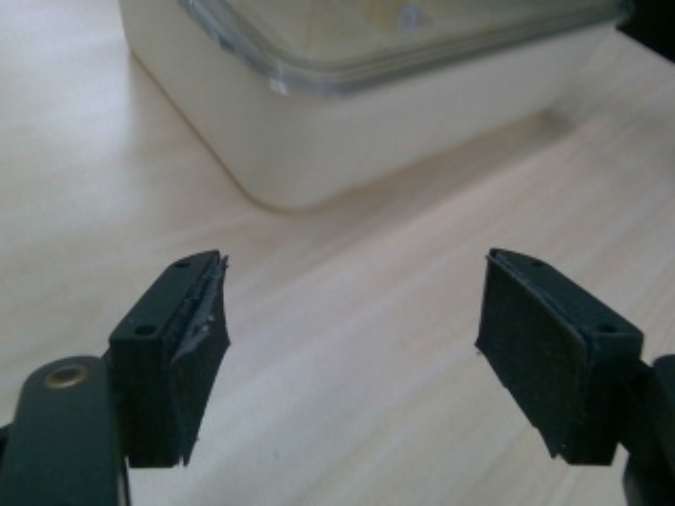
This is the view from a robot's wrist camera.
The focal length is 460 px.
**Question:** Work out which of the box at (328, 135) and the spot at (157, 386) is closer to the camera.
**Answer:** The spot at (157, 386).

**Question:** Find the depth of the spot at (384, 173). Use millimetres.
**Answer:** 267mm.

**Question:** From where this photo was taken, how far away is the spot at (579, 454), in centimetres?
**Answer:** 7.5cm.

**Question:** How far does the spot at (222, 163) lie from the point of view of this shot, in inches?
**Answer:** 9.4in.

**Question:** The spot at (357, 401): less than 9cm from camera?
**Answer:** No.

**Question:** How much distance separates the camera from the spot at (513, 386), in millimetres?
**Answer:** 91mm.

